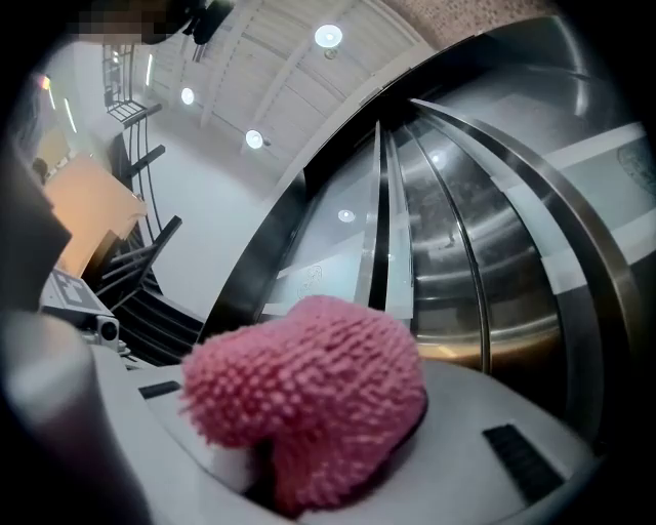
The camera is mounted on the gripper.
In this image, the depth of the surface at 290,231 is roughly 108.4 centimetres.
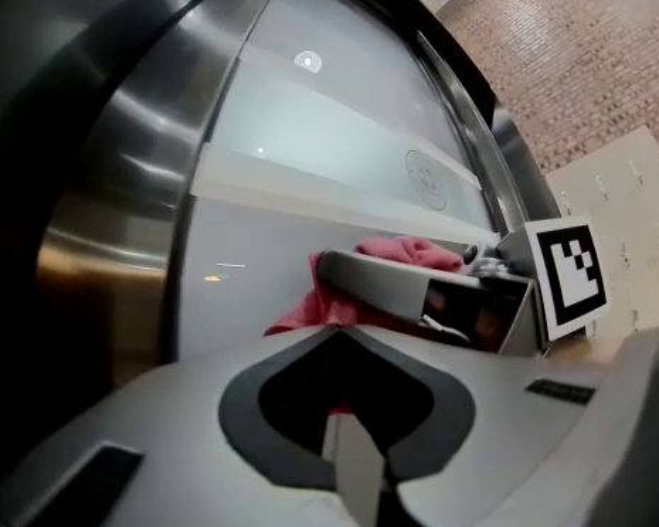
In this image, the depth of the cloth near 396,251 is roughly 15.0 centimetres.
